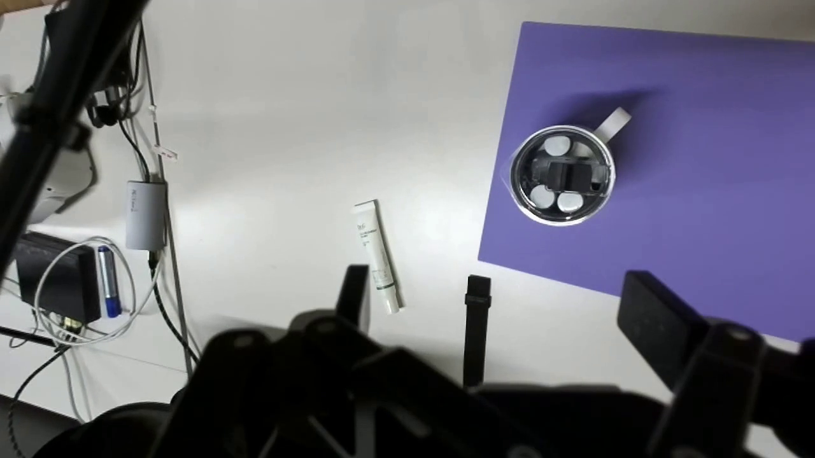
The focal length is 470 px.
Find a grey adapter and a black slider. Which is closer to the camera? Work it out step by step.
Grey adapter: at (145, 216), depth ≈ 70.2 cm
Black slider: at (570, 177), depth ≈ 39.4 cm
Comparison: 39.4 < 70.2
Closer to the camera: black slider
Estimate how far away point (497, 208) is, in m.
0.525
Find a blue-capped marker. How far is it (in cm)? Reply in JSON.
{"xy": [109, 280], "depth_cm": 79.5}
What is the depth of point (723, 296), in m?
0.459
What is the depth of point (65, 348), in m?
0.898
